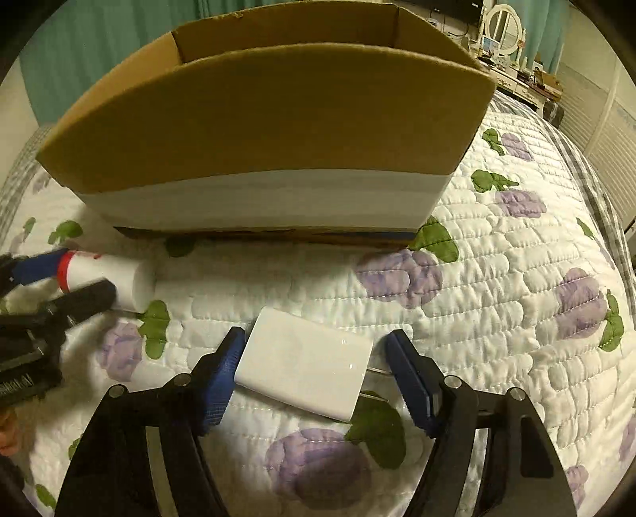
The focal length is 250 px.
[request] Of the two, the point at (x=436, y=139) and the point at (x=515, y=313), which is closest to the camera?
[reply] The point at (x=436, y=139)
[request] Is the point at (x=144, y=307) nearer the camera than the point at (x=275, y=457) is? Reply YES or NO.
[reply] NO
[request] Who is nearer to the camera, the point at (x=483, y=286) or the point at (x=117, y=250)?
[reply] The point at (x=483, y=286)
